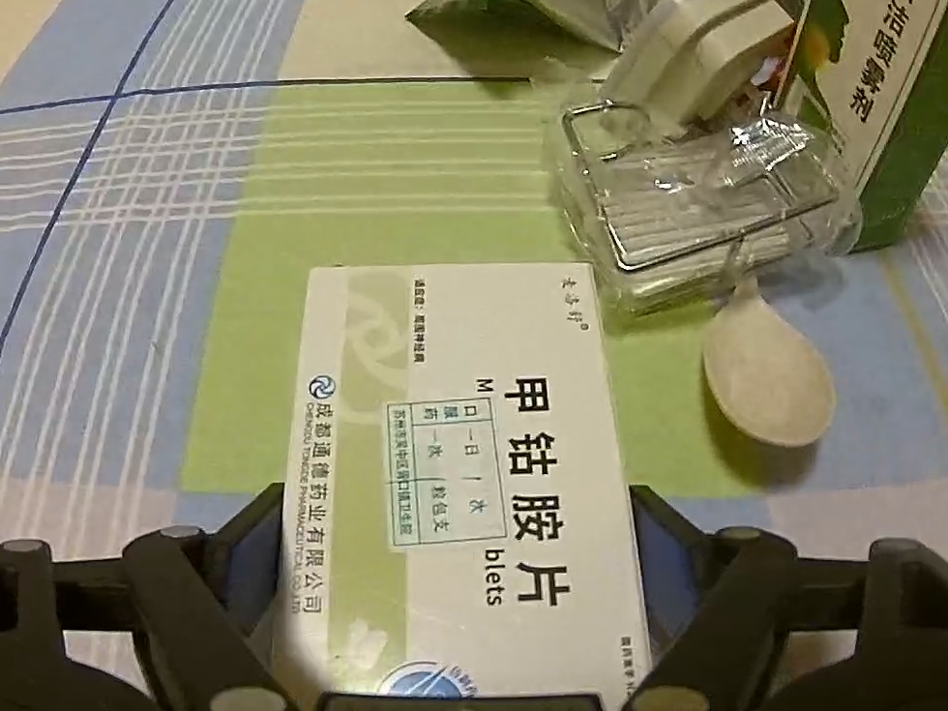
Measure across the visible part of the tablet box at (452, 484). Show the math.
True span ~ 6.7 cm
Opposite edges: (286, 480), (627, 490)
Span in pixels = sqrt((627 - 286)**2 + (490 - 480)**2) = 341 px
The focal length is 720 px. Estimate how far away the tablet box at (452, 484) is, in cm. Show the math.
Distance from the camera = focal length * true span / span in pixels = 720 * 6.7 / 341 = 14.1 cm
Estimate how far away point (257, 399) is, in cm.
18.4
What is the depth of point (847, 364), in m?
0.19
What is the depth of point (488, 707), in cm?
6.1
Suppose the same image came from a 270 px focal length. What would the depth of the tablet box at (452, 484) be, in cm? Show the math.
Distance from the camera = focal length * true span / span in pixels = 270 * 6.7 / 341 = 5.3 cm
